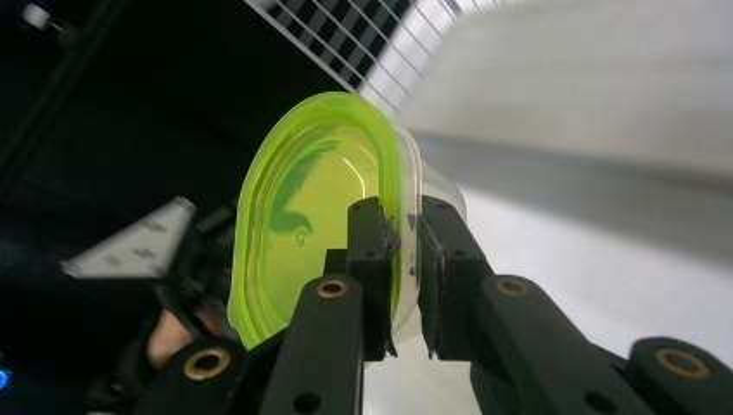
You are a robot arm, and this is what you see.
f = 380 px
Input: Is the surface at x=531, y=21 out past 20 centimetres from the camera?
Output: yes
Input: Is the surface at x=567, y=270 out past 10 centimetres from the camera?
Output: yes
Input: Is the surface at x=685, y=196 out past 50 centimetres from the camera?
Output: no
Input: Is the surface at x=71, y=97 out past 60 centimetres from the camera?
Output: yes
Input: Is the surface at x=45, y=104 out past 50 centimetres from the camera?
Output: yes
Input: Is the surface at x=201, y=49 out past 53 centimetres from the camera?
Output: yes
